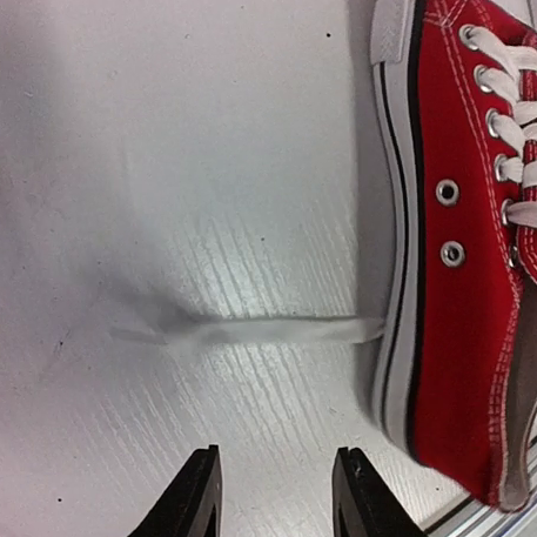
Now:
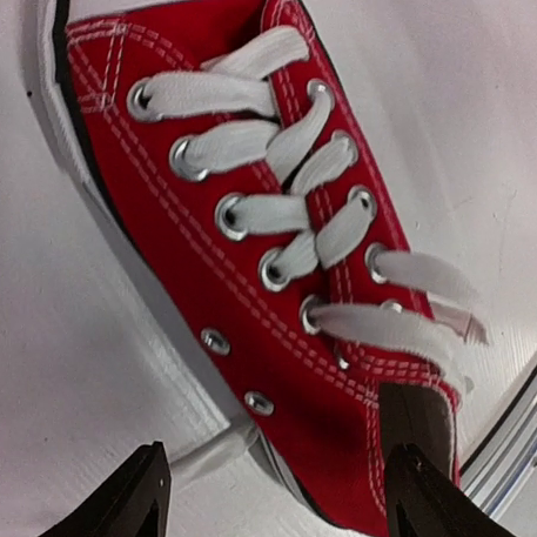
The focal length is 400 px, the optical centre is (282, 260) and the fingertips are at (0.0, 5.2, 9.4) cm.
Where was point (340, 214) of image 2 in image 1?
out of view
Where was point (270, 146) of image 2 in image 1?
[517, 103]
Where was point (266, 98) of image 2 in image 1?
[518, 80]
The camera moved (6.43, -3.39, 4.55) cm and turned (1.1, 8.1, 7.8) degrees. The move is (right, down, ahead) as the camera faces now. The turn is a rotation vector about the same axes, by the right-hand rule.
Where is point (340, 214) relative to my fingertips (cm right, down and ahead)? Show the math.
Match in image 1: out of view, so can't triangulate
Depth ≈ 9.8 cm
Right of the camera = (x − centre x) × depth ÷ focal length = (340 − 282) × 9.8 ÷ 400 = 1.4 cm
Down from the camera = (y − centre y) × depth ÷ focal length = (214 − 260) × 9.8 ÷ 400 = -1.1 cm
Offset = (right, down, depth) − fingertips = (1.4, -1.1, 9.8) − (0.0, 5.2, 9.4) = (1.4, -6.3, 0.4) cm
Between the fingers? no
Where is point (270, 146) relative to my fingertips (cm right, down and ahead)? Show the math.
Match in image 1: (517, 103)
Lens distortion: too large to triangulate
Depth ≈ 9.2 cm
Right of the camera = (x − centre x) × depth ÷ focal length = (270 − 282) × 9.2 ÷ 400 = -0.3 cm
Down from the camera = (y − centre y) × depth ÷ focal length = (146 − 260) × 9.2 ÷ 400 = -2.6 cm
Offset = (right, down, depth) − fingertips = (-0.3, -2.6, 9.2) − (0.0, 5.2, 9.4) = (-0.3, -7.8, -0.2) cm
Between the fingers? no
